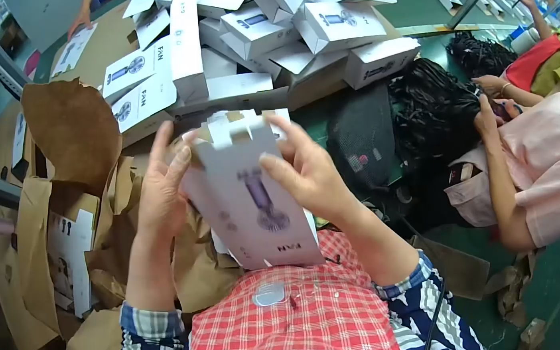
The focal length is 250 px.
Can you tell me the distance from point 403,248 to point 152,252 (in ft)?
1.045

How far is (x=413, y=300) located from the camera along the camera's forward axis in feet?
0.810

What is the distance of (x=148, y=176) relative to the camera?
0.270m

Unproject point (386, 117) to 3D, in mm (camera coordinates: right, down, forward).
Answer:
(245, -138, 526)

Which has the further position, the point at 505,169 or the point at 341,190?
the point at 505,169

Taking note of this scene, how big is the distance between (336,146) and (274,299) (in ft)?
1.169

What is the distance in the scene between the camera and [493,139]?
0.360 meters

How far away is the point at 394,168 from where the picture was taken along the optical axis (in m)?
0.559

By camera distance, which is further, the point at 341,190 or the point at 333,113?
the point at 333,113

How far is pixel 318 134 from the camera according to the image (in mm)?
598

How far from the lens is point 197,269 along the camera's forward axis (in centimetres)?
44.7

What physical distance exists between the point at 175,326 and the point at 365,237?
295 millimetres

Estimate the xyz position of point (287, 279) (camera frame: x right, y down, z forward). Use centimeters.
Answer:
(0.8, 15.3, 34.0)

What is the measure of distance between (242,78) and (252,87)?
0.032m

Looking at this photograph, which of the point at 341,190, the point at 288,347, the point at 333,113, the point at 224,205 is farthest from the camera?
the point at 333,113

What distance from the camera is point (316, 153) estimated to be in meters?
0.246

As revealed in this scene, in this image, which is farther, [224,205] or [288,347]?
[224,205]

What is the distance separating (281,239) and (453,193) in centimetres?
46.7

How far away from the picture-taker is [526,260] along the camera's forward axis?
118.7 cm

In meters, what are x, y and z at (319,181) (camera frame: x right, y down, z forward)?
(0.038, 0.006, 0.238)

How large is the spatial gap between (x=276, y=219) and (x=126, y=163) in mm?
275

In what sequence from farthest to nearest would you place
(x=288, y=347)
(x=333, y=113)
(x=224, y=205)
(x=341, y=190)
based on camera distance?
(x=333, y=113), (x=224, y=205), (x=341, y=190), (x=288, y=347)

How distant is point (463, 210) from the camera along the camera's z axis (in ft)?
1.650
